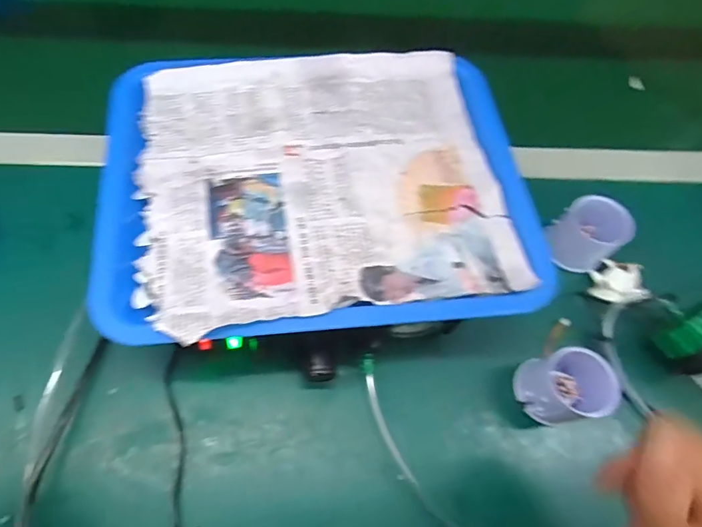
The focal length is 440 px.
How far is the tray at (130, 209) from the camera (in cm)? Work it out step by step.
Opposite edges: (87, 286), (549, 247)
Real size ≈ 37.4 cm
Size in pixels = sqrt((549 - 87)^2 + (286 - 247)^2) = 464 px
Depth = focal length * real size / size in pixels = 440 * 37.4 / 464 = 35.5 cm
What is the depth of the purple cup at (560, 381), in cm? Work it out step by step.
Opposite edges: (512, 387), (621, 387)
Real size ≈ 8.8 cm
Size in pixels = 621 - 512 = 109 px
Depth = focal length * real size / size in pixels = 440 * 8.8 / 109 = 35.5 cm
